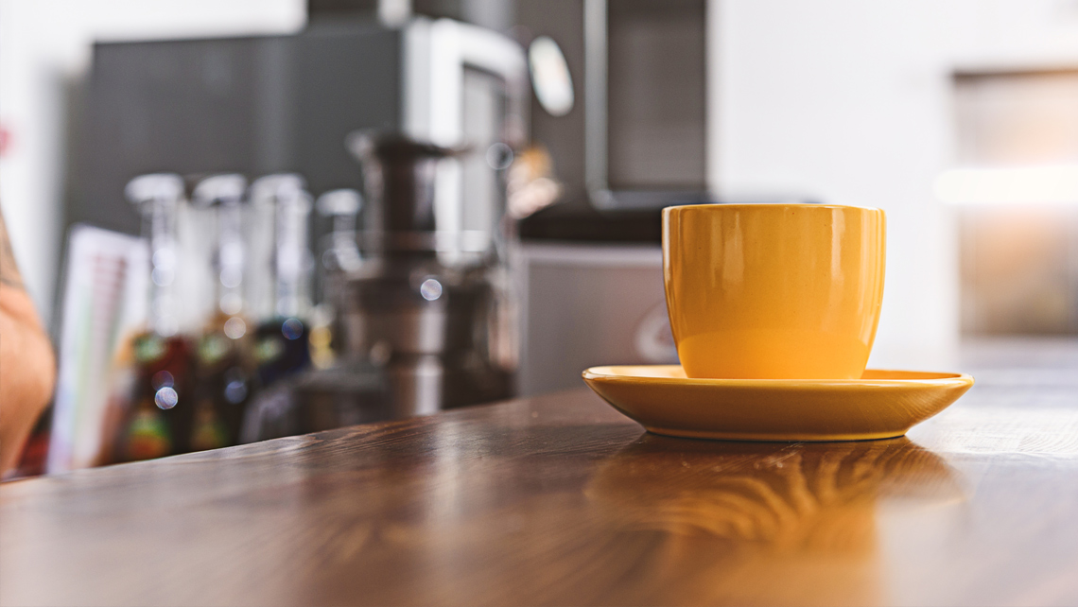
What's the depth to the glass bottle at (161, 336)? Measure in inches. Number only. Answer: 54.8
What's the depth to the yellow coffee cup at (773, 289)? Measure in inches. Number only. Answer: 21.9
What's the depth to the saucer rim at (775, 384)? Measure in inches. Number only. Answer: 20.7
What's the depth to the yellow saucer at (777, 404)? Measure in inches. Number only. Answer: 20.8
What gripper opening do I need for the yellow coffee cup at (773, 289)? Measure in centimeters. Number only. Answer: 8.2
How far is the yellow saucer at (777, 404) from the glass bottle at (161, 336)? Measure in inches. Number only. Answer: 38.3
